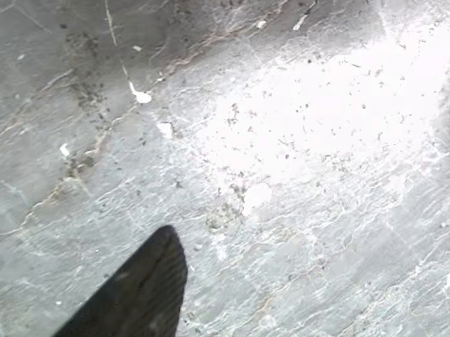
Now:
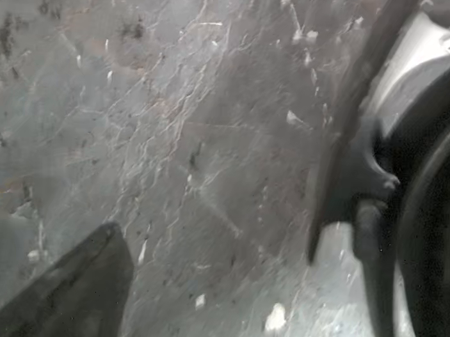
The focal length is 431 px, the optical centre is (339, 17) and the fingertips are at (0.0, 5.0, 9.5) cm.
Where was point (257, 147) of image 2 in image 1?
out of view
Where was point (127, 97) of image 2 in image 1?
out of view
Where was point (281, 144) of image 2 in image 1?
out of view
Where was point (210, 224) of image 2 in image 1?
[372, 31]
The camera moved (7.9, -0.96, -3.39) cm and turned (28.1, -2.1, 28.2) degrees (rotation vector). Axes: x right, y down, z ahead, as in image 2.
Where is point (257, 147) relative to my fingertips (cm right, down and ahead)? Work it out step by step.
Same point in image 1: out of view, so can't triangulate
Depth ≈ 16.6 cm
Right of the camera ≈ -3.2 cm
Down from the camera ≈ 4.7 cm
From the fingertips = (right, down, depth) - fingertips = (-3.2, 4.7, 16.6) - (0.0, 5.0, 9.5) = (-3.2, -0.3, 7.1) cm
Is that point where the fingertips would close? no
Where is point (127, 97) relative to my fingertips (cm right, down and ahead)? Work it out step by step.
Same point in image 1: out of view, so can't triangulate
Depth ≈ 16.4 cm
Right of the camera = (x - centre x) * depth / focal length = (127 - 339) * 16.4 / 431 = -8.1 cm
Down from the camera = (y - centre y) * depth / focal length = (97 - 17) * 16.4 / 431 = 3.0 cm
From the fingertips = (right, down, depth) - fingertips = (-8.1, 3.0, 16.4) - (0.0, 5.0, 9.5) = (-8.1, -2.0, 6.9) cm
Is that point where the fingertips would close? no
